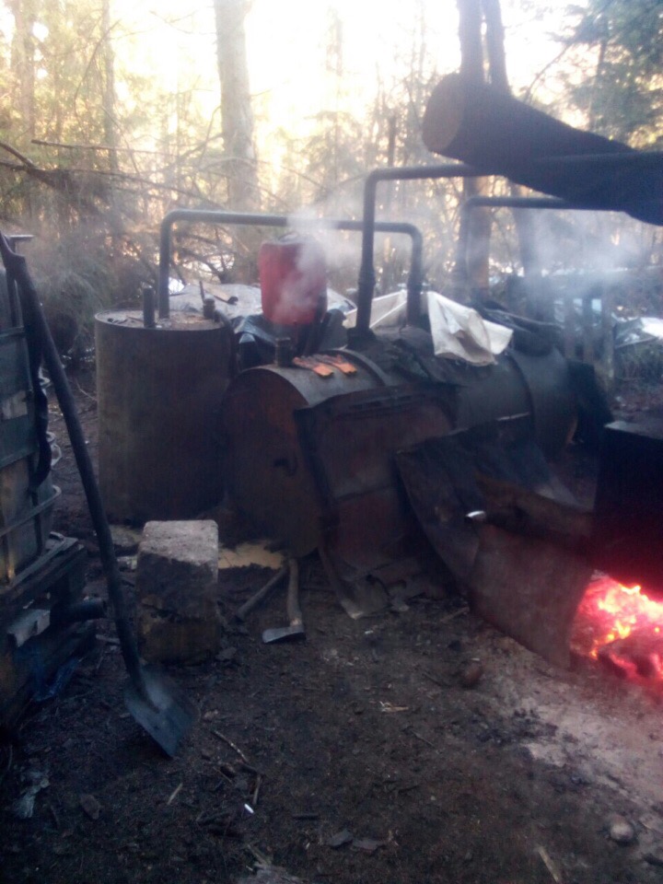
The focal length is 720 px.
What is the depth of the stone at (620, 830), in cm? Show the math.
Opposite edges: (620, 816), (620, 845)
Real size ≈ 11.1 cm
Size in the image = 845 − 816 = 29 px
Depth = focal length × real size / size in the image = 720 × 11.1 / 29 = 275.6 cm
